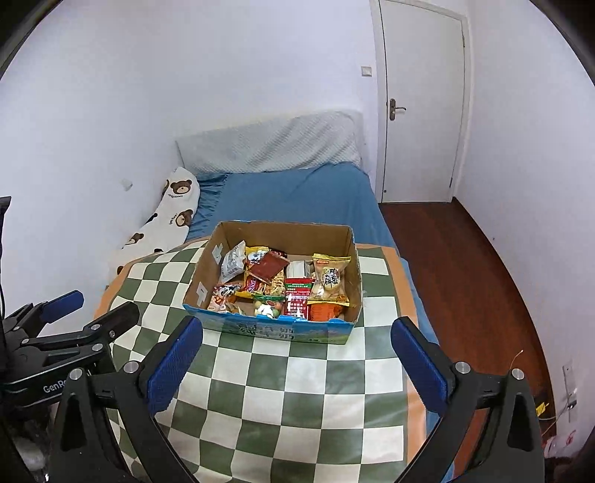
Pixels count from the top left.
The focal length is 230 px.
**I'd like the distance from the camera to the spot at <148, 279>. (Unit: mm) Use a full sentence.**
The camera is separated from the spot at <148, 279> by 574 mm.

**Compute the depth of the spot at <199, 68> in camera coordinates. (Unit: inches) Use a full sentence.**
From the lens, the spot at <199, 68> is about 48.3 in away.

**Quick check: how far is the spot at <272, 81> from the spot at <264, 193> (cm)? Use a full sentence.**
A straight line from the spot at <272, 81> to the spot at <264, 193> would be 88.9 cm long.

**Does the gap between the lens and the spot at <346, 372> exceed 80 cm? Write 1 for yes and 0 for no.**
0

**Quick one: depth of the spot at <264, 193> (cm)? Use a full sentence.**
In camera coordinates, the spot at <264, 193> has a depth of 153.7 cm.

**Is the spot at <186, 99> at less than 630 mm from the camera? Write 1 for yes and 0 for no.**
0

